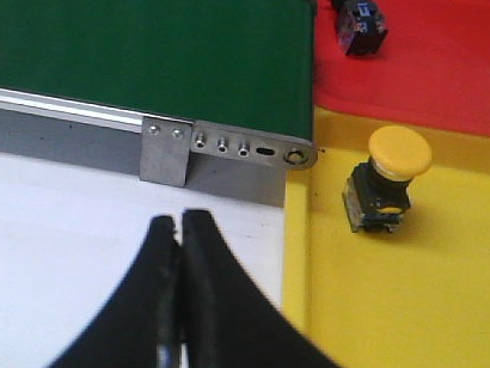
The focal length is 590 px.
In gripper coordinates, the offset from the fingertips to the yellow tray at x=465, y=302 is 179 millimeters right, 181 millimeters down and 209 millimeters forward.
